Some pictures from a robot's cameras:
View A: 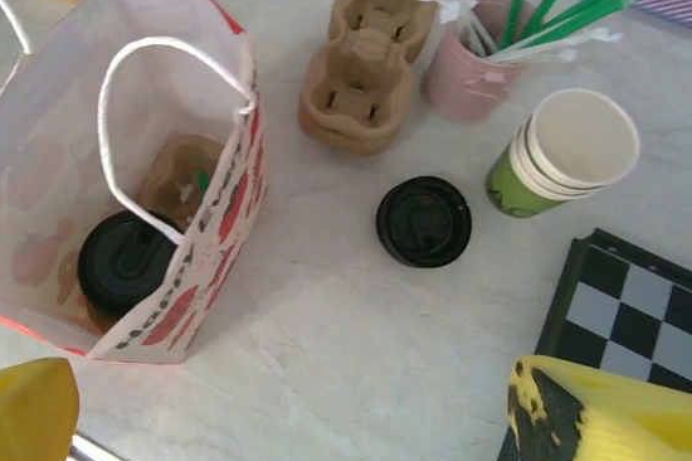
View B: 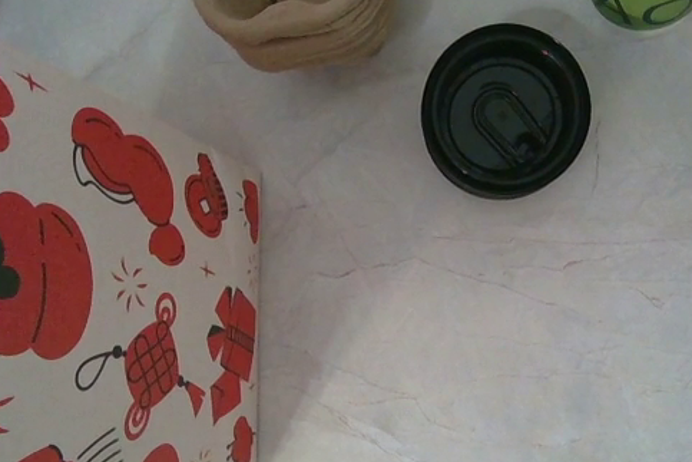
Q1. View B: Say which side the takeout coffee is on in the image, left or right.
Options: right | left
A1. right

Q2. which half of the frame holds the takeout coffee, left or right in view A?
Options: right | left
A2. left

